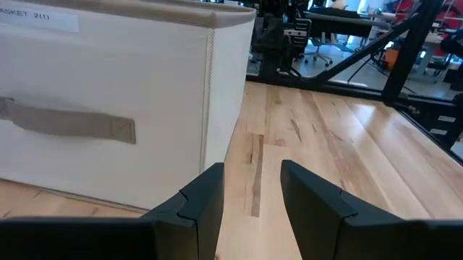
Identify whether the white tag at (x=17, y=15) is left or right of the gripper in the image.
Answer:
left
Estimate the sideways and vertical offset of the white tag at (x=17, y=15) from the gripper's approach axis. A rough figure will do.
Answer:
177 millimetres to the left, 79 millimetres up
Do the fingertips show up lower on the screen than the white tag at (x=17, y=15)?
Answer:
yes
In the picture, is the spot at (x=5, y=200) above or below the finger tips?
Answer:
below
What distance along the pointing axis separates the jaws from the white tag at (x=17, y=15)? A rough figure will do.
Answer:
102 millimetres
